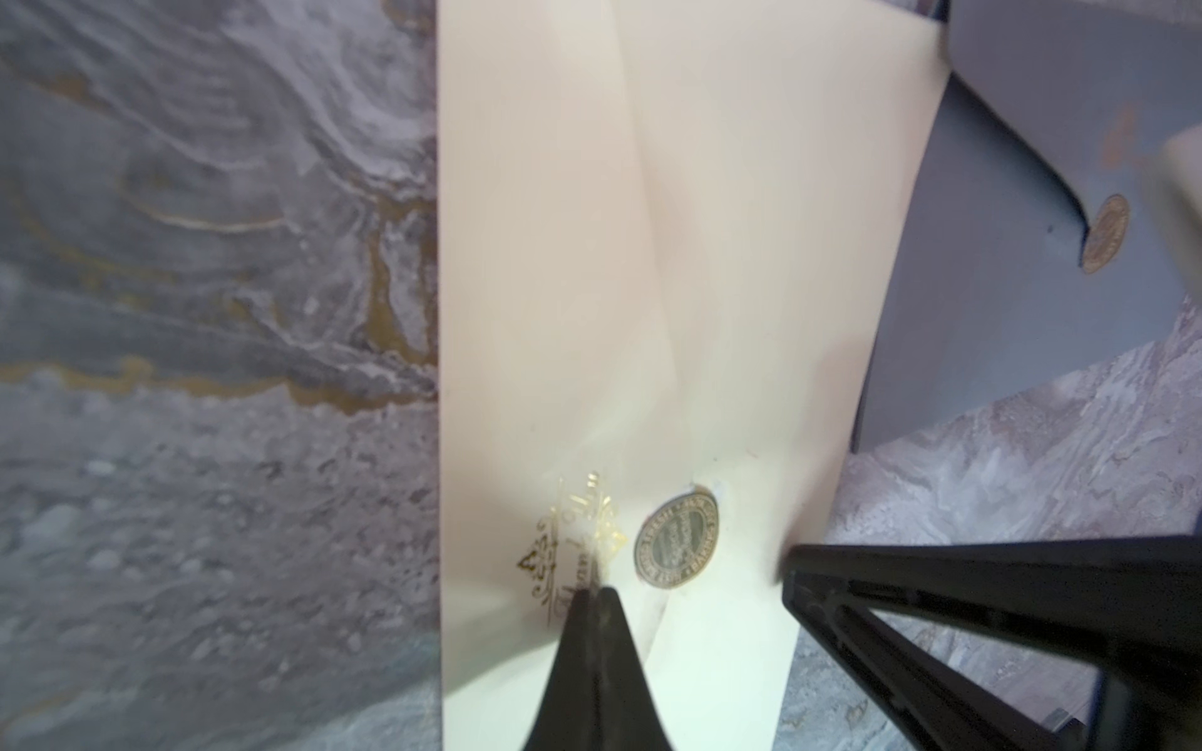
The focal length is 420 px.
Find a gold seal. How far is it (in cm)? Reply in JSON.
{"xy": [676, 542], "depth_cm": 10.4}
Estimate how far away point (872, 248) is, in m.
0.104
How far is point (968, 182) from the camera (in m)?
0.113
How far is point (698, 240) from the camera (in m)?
0.083
